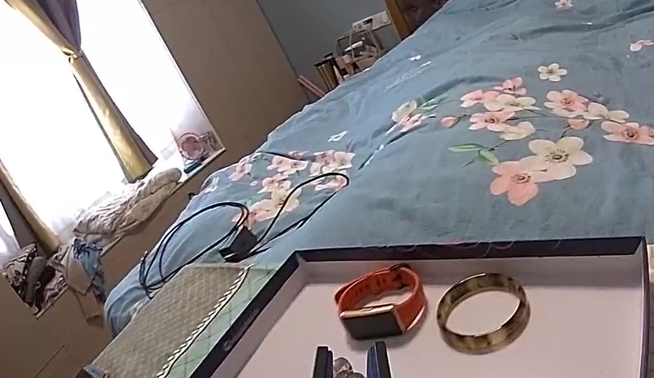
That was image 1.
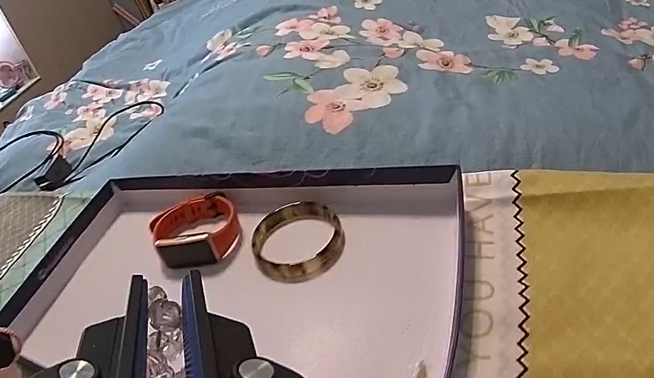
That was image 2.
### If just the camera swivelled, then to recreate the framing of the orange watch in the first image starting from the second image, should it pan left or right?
left

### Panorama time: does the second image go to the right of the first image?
yes

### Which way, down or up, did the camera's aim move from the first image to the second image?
down

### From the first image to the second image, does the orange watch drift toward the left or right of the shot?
left

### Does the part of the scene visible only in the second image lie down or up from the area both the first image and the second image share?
down

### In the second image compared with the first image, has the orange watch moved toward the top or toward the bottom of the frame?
toward the top

